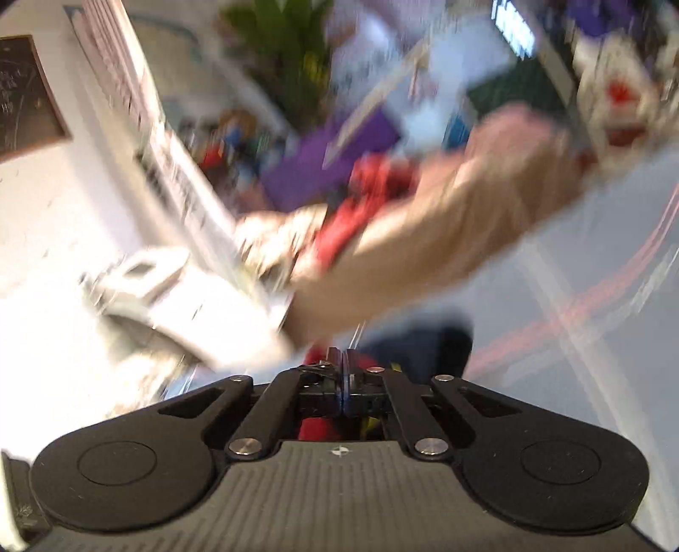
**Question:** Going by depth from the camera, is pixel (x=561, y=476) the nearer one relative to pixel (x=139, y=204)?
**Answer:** yes

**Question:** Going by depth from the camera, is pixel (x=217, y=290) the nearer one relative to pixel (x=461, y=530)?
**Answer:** no

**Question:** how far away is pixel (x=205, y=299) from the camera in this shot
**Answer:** about 1.15m

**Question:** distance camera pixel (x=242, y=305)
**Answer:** about 1.26m

